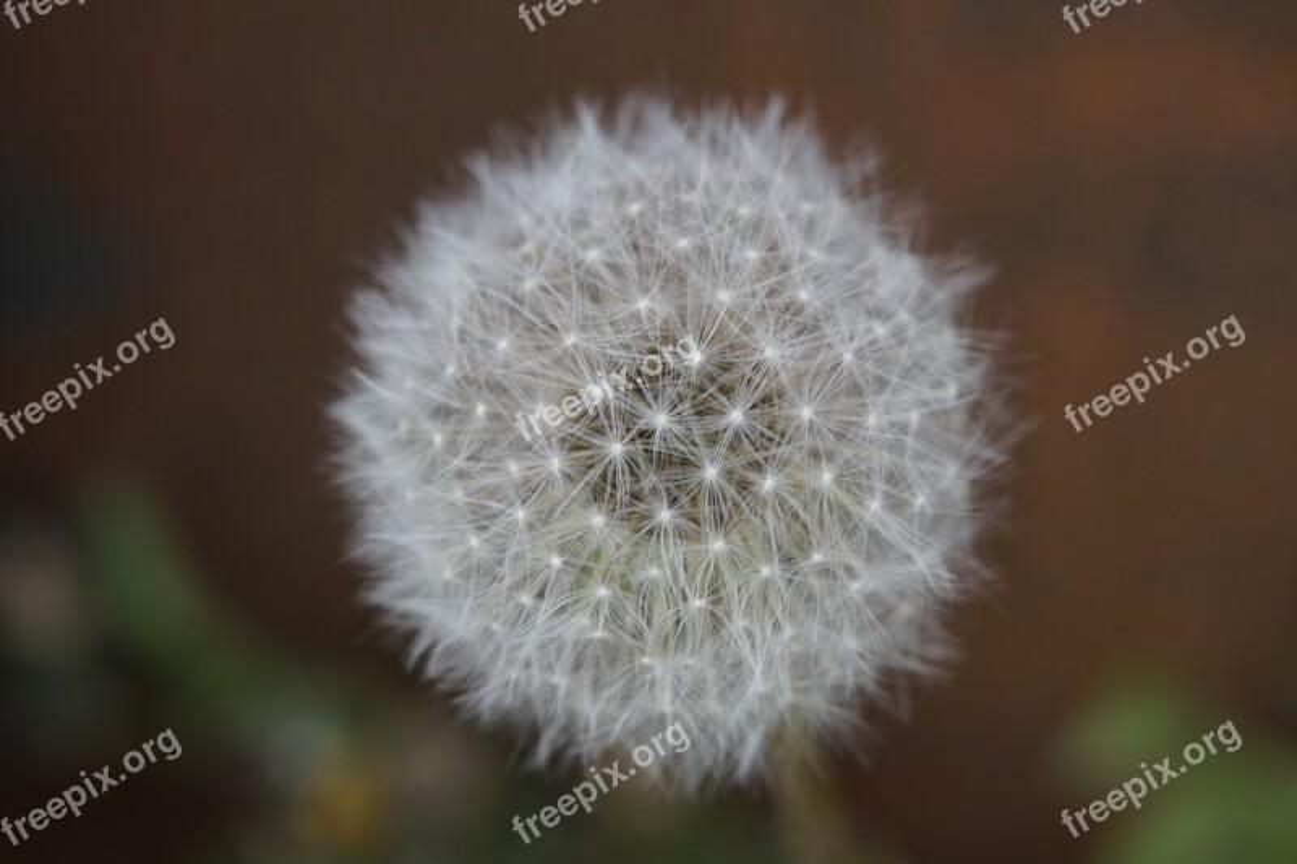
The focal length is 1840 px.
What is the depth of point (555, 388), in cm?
11.6
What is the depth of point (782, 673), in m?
0.118
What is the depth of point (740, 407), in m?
0.114
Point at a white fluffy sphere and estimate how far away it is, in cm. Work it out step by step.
Pixel: (665, 436)
Opposite edges: (587, 111), (748, 772)
Apparent span = sqrt((748 - 587)**2 + (772 - 111)**2) = 680 px
Real span ~ 4.4 cm
Distance = focal length * real span / apparent span = 1840 * 4.4 / 680 = 11.9 cm
